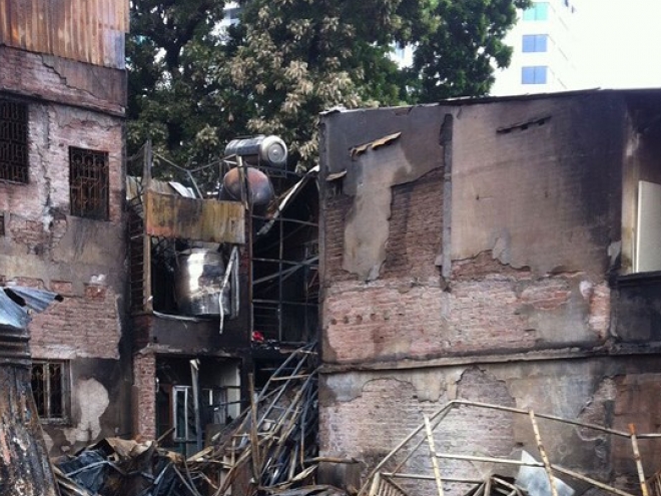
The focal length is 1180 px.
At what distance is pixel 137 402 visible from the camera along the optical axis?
17.7 metres

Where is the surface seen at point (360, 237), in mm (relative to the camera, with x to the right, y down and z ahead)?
(388, -132, 15472)

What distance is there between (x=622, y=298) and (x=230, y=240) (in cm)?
784

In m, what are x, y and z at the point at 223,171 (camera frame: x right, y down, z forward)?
(-1.90, -1.35, 20.86)

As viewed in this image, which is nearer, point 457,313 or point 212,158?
point 457,313

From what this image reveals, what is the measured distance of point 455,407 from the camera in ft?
45.9

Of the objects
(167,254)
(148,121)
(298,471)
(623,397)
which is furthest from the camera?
(148,121)

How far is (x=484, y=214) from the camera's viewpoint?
13984 millimetres

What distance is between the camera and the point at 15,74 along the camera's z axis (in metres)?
17.0

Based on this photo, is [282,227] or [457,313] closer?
[457,313]

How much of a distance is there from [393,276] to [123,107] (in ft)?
19.0

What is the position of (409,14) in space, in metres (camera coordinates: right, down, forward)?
(1.56, -4.62, 23.33)

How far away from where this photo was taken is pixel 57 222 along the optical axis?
17284 mm

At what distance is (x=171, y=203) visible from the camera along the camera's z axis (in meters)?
18.2

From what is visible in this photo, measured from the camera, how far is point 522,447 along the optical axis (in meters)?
13.3

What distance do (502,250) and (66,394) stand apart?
7035 mm

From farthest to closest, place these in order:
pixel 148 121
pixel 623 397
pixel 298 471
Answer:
pixel 148 121 → pixel 298 471 → pixel 623 397

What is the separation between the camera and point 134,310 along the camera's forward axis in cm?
1812

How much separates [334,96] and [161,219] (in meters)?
4.75

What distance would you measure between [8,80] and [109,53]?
1.90 meters

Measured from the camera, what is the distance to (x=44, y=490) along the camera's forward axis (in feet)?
31.9

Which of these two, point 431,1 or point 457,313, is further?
point 431,1

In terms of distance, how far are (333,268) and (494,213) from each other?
2768mm
